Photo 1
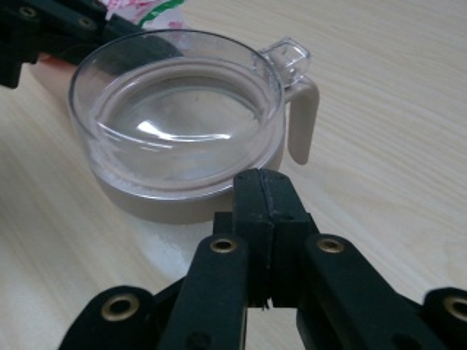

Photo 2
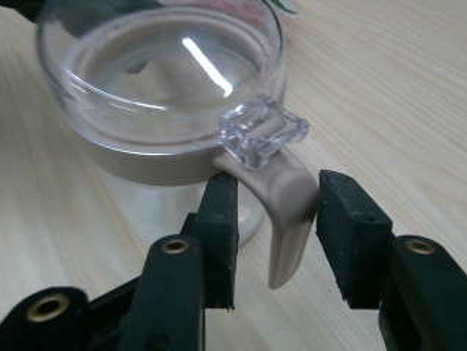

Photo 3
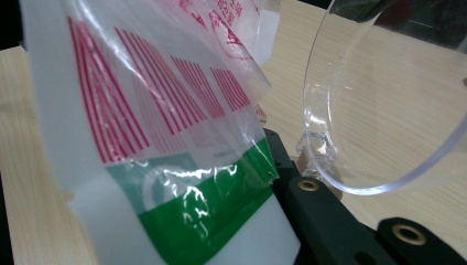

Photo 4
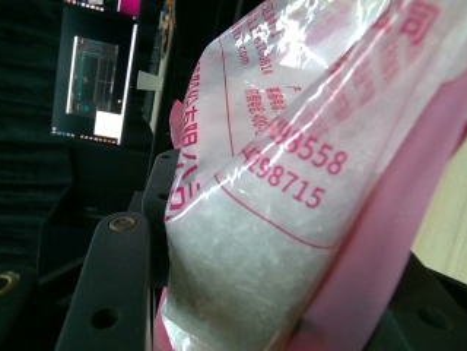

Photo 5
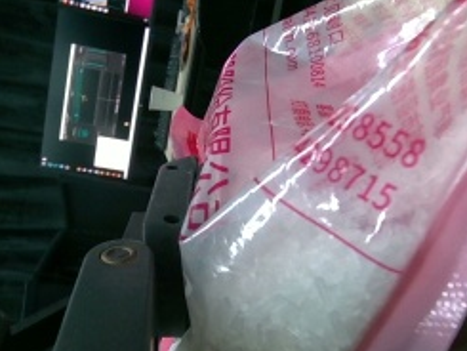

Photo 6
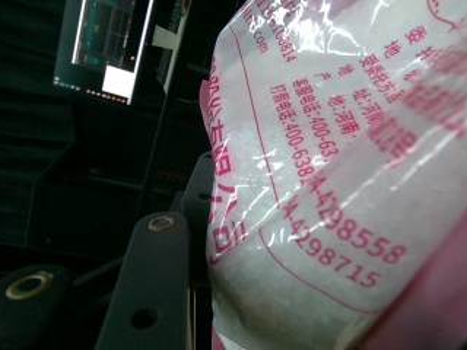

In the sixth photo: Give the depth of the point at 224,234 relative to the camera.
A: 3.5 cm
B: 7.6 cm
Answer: B
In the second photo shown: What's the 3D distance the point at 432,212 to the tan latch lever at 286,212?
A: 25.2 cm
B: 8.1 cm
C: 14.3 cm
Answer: C
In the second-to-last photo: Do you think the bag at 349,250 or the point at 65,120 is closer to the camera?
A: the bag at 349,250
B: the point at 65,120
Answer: A
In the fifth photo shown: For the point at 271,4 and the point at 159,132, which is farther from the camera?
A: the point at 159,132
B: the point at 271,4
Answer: A
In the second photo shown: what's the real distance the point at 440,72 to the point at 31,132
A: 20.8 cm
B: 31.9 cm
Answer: B
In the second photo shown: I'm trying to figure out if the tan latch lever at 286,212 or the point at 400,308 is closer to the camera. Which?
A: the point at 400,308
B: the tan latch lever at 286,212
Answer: A
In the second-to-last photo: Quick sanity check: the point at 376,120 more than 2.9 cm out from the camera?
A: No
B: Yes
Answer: B
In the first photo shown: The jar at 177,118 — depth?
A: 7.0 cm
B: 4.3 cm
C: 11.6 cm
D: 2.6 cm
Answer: C
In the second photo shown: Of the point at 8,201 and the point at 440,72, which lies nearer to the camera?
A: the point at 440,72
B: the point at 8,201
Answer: B
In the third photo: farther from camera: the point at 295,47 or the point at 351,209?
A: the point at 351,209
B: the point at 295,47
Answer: B
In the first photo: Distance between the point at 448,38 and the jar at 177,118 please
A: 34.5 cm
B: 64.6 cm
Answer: A
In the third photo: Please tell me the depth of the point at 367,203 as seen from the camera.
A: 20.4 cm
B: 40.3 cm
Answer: A
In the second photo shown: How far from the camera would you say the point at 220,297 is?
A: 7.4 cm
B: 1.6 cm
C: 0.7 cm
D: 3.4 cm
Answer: A
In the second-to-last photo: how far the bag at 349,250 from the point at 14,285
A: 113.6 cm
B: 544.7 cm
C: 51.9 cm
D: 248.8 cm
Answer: D
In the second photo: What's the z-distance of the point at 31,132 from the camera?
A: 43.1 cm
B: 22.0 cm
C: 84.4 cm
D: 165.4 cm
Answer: B
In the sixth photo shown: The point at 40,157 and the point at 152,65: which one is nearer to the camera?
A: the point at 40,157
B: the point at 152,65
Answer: B
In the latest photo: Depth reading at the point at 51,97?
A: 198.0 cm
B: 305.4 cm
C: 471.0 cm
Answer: A
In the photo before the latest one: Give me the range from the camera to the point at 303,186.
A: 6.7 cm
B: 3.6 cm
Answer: A
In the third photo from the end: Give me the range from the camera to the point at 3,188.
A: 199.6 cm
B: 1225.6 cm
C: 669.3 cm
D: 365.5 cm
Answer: A
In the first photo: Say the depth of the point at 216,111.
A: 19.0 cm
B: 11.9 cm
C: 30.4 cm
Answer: B
